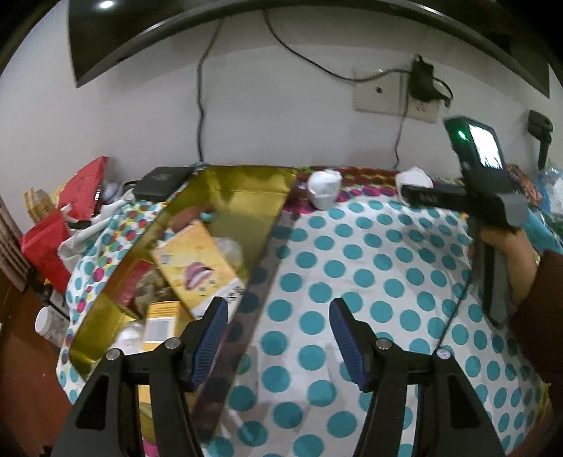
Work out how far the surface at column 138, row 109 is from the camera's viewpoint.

32.5 centimetres.

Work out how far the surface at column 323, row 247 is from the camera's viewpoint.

25.2 centimetres.

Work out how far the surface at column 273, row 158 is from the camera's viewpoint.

40.0 centimetres.

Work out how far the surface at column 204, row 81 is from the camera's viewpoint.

29.1 centimetres.

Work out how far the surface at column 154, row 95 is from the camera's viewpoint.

30.7 centimetres.

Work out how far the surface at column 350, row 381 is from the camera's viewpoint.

14.6 centimetres.

